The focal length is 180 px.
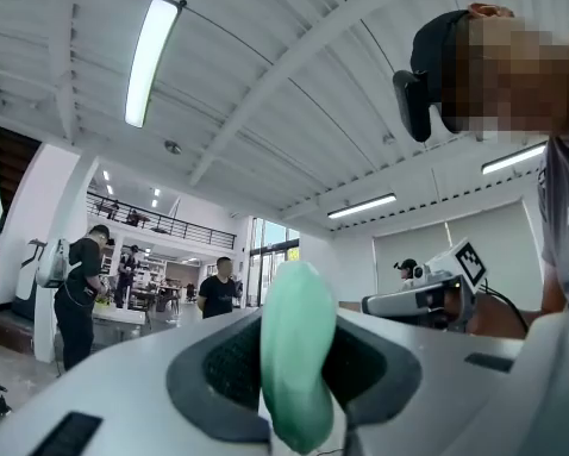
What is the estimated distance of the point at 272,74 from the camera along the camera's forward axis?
1.105 metres

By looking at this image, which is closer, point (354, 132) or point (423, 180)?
point (354, 132)

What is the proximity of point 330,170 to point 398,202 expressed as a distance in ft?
5.976

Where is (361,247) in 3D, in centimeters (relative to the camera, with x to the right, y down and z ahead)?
(190.2, 48.2, 425.8)

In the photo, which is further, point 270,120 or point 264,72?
point 270,120

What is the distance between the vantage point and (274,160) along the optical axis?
7.472 ft

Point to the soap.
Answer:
[296,353]

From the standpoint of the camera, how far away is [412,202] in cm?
319.1

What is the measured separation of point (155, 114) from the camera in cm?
151.3

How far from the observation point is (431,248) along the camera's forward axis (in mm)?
3152

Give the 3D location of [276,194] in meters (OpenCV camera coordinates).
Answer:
(-0.138, -0.599, 3.186)

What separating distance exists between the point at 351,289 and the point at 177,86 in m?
4.809

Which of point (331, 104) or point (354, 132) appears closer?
point (331, 104)

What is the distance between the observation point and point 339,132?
1776 mm

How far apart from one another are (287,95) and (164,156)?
190.1 cm

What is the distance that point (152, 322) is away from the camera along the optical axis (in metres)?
3.135

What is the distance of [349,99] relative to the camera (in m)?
1.376

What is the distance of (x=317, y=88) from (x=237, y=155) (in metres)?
1.300
